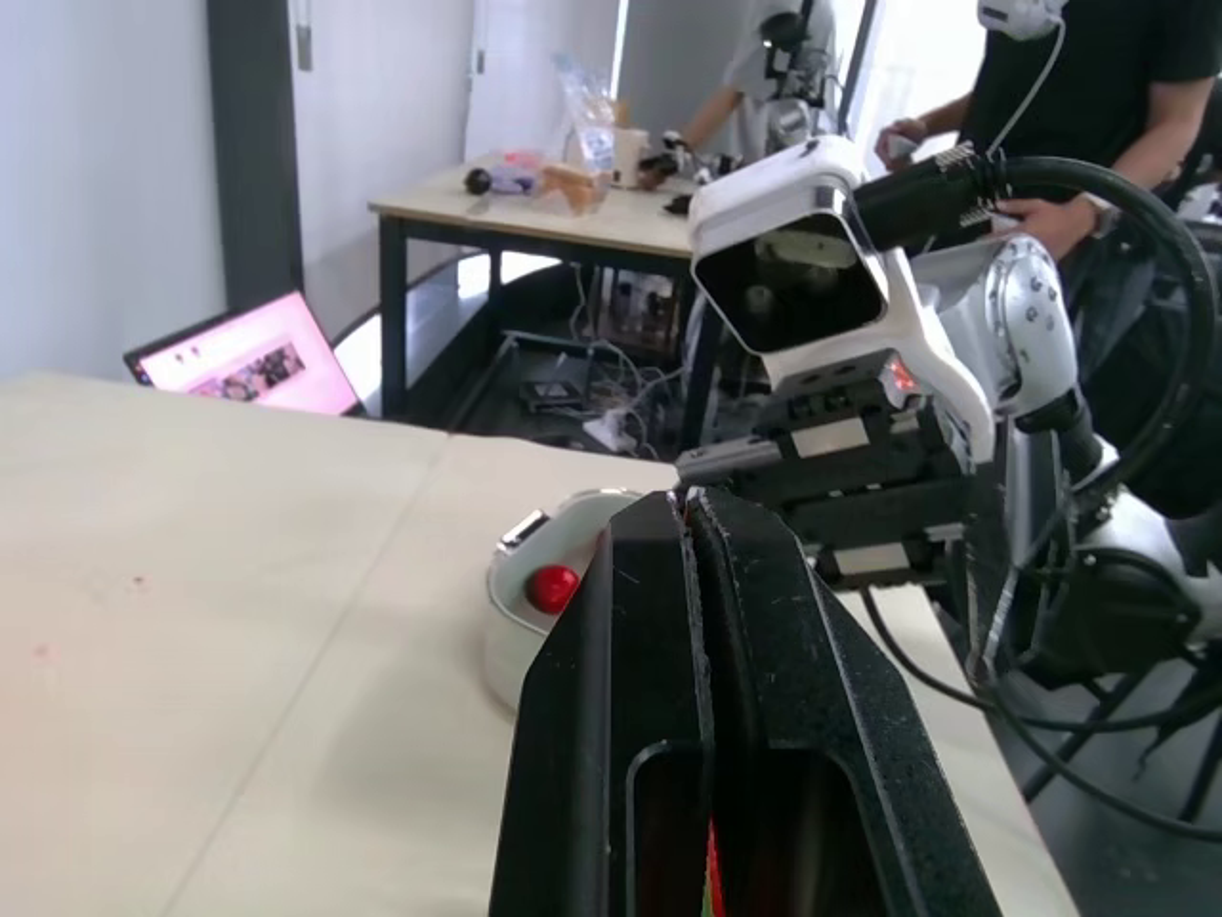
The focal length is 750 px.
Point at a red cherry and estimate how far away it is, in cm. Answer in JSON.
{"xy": [554, 583], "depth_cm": 41.6}
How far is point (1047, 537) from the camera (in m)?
0.235
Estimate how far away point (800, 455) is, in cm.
20.4
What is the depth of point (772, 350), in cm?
21.0
